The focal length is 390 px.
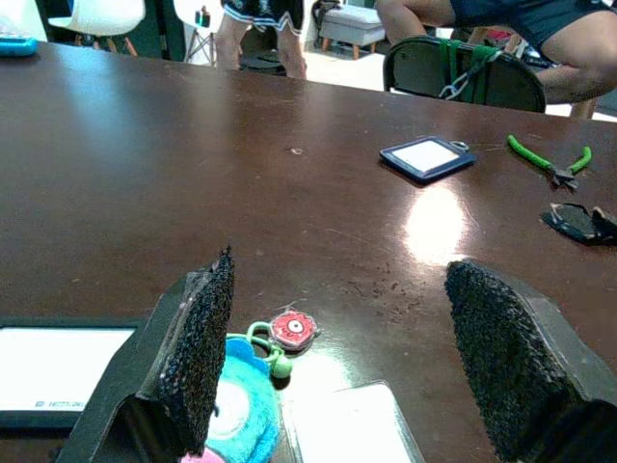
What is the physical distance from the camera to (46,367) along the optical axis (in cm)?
19.3

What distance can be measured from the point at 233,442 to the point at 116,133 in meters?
0.408

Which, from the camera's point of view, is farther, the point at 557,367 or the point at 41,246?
the point at 41,246

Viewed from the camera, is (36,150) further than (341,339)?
Yes

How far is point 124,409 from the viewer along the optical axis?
0.205 feet

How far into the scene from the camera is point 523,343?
0.244 feet

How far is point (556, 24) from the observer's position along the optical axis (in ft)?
3.478

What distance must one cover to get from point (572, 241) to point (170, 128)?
0.441 meters

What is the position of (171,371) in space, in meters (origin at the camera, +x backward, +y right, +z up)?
(-0.067, -0.024, -0.025)

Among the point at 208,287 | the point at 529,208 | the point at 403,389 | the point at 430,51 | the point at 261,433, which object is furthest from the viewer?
the point at 430,51

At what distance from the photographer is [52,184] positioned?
0.349 m

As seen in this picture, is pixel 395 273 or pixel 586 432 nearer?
pixel 586 432

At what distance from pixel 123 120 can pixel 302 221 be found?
0.993 feet

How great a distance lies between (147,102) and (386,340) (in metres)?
0.481

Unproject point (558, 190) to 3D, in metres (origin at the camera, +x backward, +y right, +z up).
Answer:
(-0.404, 0.259, 0.038)

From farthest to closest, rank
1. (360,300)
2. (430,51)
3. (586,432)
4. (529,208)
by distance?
(430,51) → (529,208) → (360,300) → (586,432)

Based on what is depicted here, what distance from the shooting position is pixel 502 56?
78.3 centimetres

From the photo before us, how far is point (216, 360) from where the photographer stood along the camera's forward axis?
9.2 cm

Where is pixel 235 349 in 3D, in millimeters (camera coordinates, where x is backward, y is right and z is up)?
(-180, -34, -57)

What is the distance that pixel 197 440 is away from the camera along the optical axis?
2.98 inches

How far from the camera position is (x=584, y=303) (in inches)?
10.50

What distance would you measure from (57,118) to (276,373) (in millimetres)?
448

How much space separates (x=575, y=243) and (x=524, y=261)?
0.064m
